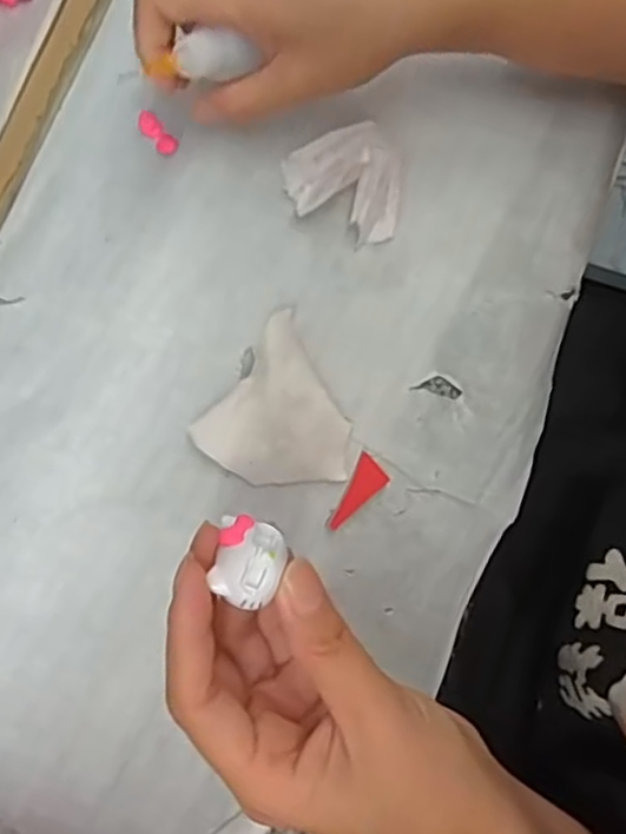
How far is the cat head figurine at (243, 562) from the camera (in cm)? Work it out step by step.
Endpoints: (266, 522), (235, 607)
Real span: about 2.7 cm
Span in pixels = sqrt((266 - 235)^2 + (607 - 522)^2) = 90 px
Focal length: about 730 px
Distance from the camera = focal length * real span / span in pixels = 730 * 2.7 / 90 = 21.9 cm
